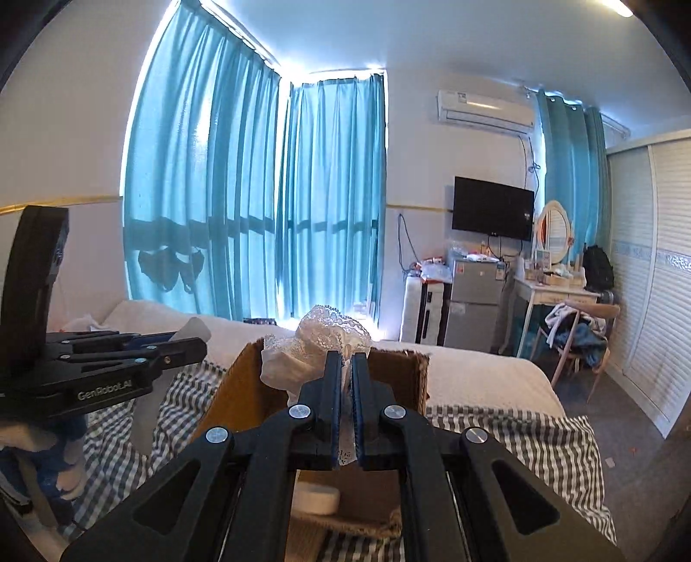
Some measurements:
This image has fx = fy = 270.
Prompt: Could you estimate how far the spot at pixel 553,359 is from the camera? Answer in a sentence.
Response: The distance between the lens and the spot at pixel 553,359 is 4.3 ft.

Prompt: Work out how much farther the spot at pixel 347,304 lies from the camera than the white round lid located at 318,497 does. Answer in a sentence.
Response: Subtracting the depth of the white round lid located at 318,497 from that of the spot at pixel 347,304 gives 6.9 ft.

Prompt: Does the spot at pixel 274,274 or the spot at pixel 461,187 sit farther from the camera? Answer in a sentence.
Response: Seen from the camera, of the spot at pixel 274,274 and the spot at pixel 461,187 the further one is the spot at pixel 274,274.

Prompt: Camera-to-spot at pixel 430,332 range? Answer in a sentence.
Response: Relative to the camera, the spot at pixel 430,332 sits at a depth of 5.8 ft.

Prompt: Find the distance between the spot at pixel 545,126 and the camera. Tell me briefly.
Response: The spot at pixel 545,126 sits 4.8 ft from the camera.

